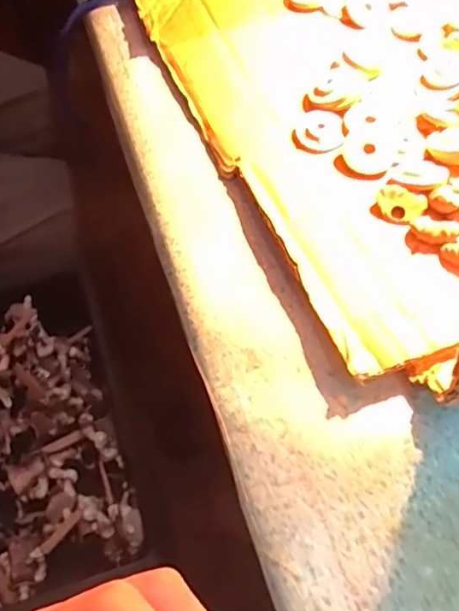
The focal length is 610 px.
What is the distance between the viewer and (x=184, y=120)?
1.182 ft

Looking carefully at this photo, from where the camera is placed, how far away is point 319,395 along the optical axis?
0.26 metres

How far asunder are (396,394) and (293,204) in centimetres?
11.2

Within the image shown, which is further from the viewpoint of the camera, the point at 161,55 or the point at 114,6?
the point at 114,6

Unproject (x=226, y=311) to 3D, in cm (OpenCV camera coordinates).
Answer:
(-0.2, 0.3, 28.8)

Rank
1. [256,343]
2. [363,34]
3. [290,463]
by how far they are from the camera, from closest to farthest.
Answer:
[290,463] → [256,343] → [363,34]

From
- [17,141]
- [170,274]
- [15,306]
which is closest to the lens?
[170,274]

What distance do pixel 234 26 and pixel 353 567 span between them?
33.8 centimetres

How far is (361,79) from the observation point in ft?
1.14

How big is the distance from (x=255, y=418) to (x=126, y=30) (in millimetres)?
295

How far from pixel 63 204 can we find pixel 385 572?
49.1 centimetres

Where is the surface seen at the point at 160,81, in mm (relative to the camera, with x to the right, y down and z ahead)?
(-43, -140, 383)

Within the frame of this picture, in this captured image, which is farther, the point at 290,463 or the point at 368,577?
the point at 290,463

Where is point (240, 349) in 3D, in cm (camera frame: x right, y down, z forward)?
(0.5, 2.0, 27.5)

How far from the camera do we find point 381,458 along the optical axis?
243 millimetres

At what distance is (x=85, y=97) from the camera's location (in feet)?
2.33

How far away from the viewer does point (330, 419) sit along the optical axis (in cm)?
25.5

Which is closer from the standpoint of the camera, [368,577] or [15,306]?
[368,577]

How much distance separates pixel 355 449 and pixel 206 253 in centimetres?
12.1

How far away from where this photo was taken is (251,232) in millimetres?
314

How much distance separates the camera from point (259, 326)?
28.1 centimetres

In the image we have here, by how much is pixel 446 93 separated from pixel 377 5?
0.302 feet

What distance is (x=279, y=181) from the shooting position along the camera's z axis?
1.068 feet
